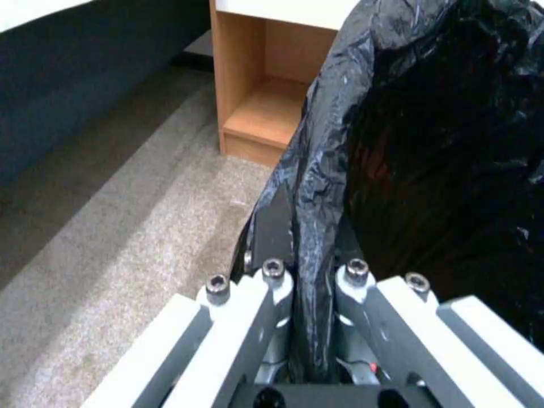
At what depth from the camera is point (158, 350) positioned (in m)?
0.068

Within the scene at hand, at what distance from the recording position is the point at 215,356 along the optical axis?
65 mm

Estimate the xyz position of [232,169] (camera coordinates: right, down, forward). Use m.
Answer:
(-0.101, -0.068, 0.727)

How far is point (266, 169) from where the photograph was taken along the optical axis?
0.727 metres

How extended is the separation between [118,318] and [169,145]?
1.348 feet

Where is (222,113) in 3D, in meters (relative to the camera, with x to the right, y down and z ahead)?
(-0.123, -0.175, 0.708)

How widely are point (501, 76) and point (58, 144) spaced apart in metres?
0.542

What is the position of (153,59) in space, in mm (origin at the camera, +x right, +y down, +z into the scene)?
(-255, -237, 597)

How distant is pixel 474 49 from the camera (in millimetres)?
141

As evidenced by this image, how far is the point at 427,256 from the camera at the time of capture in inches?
8.47

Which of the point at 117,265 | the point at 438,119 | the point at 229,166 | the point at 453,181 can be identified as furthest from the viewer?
the point at 229,166

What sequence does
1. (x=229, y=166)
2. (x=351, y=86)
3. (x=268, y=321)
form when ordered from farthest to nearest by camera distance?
(x=229, y=166)
(x=351, y=86)
(x=268, y=321)

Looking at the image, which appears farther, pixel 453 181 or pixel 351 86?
pixel 453 181

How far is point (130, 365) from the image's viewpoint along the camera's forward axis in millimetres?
65

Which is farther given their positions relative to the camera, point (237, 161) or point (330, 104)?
point (237, 161)

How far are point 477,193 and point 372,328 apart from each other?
157 millimetres

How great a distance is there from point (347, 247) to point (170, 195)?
622 mm

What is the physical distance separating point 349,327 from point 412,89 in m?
0.108

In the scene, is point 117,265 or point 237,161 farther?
point 237,161

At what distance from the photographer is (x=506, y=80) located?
0.148 m

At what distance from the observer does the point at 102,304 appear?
487mm

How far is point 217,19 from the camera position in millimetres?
590

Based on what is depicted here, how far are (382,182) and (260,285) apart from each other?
0.420 feet
